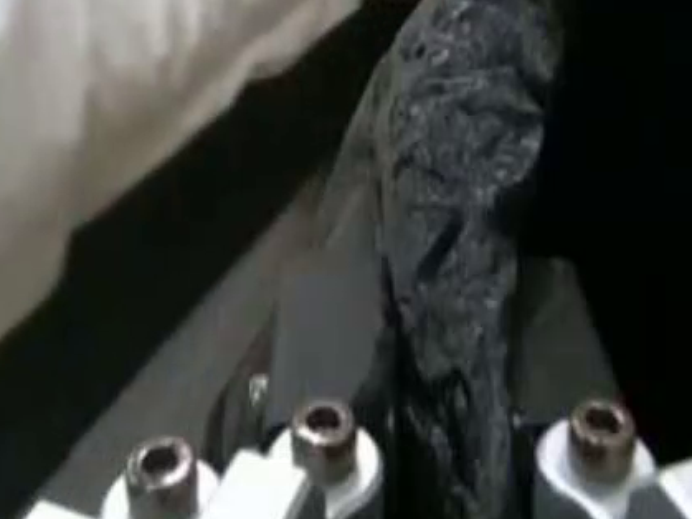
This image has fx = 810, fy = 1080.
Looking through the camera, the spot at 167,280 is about 68 cm away.
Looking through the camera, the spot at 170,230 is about 68 cm away.
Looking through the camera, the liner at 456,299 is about 11 cm away.
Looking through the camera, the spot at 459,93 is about 12 cm away.
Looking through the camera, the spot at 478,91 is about 12 cm away.
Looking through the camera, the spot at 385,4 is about 104 cm away.
